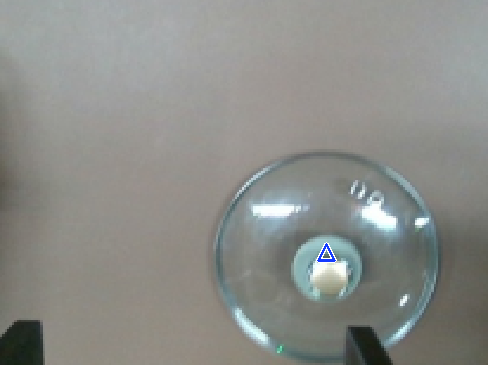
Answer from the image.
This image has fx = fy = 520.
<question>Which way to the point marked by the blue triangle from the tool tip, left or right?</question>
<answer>right</answer>
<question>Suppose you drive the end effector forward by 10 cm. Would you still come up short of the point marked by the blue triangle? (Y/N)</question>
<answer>Y</answer>
